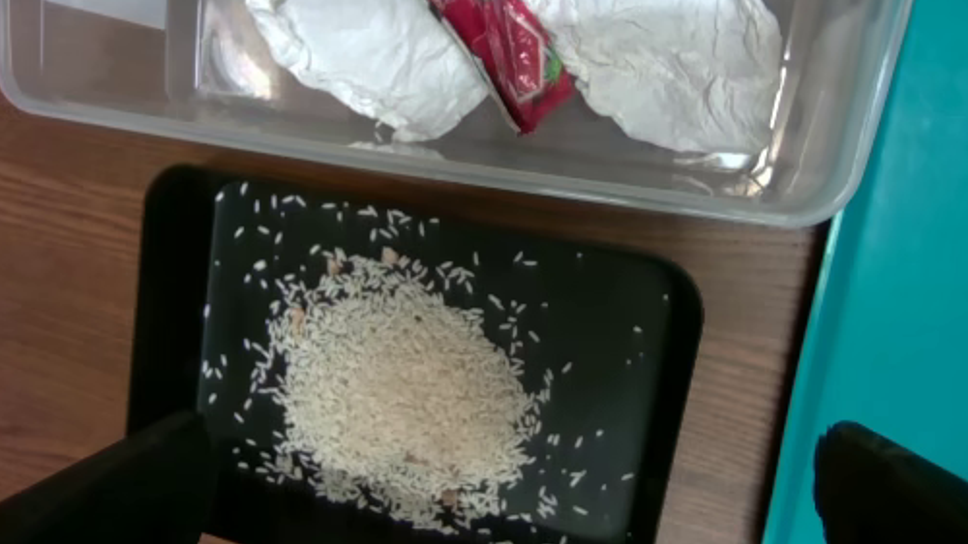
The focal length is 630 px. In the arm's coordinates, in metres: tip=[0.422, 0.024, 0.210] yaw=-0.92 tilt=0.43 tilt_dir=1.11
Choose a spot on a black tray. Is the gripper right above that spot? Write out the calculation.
Black tray: at (608, 291)
Spot straight below the gripper: (604, 262)
Gap right in the image ≈ 0.003 m
Gap up in the image ≈ -0.015 m
Image right, in the arm's axes = (cos(yaw), sin(yaw)) = (cos(-0.92), sin(-0.92)) = (0.606, -0.796)
Image up, in the arm's axes = (-sin(yaw), cos(yaw)) = (0.796, 0.606)
Move = gap right · image right + gap up · image up = 0.003 · (0.606, -0.796) + (-0.015) · (0.796, 0.606) = (-0.010, -0.011) m
Goal = tip + move = (0.422, 0.024) + (-0.010, -0.011) = (0.412, 0.013) m
Distance to move = √((-0.010)² + (-0.011)²) = 0.015 m
Lined up (within 0.02 m)? 0.015 < 0.02, so yes
